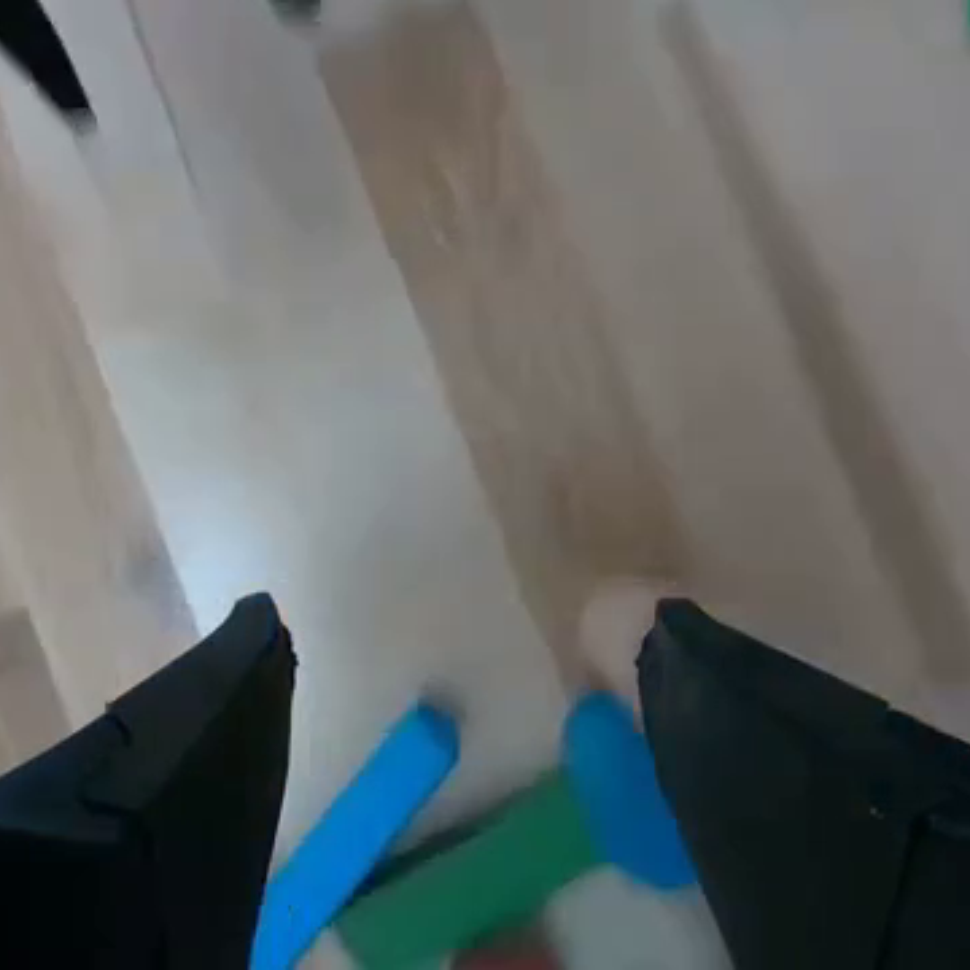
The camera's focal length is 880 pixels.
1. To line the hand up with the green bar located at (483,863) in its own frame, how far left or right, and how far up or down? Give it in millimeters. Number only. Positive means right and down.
(15, 106)
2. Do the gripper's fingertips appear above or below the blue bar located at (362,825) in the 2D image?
above
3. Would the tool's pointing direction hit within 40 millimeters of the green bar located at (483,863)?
no
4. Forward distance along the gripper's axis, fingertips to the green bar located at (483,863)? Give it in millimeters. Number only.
76
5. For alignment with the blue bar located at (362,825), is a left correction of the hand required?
yes
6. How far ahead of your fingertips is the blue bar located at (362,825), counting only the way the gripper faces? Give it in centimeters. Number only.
7.5
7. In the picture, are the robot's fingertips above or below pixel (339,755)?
above
